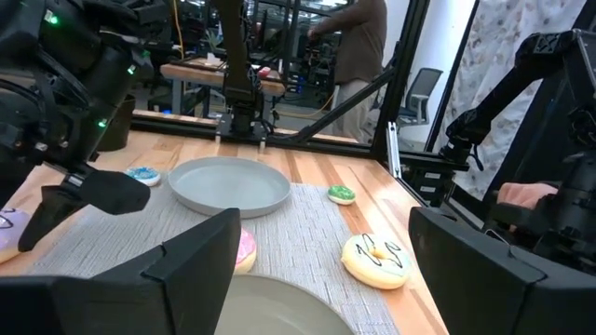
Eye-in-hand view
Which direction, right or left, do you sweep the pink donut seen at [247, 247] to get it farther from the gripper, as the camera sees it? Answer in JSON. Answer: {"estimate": "left"}
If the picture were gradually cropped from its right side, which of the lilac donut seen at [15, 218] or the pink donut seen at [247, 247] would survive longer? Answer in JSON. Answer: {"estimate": "the lilac donut"}
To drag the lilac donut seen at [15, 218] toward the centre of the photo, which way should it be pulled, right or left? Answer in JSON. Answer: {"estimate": "right"}
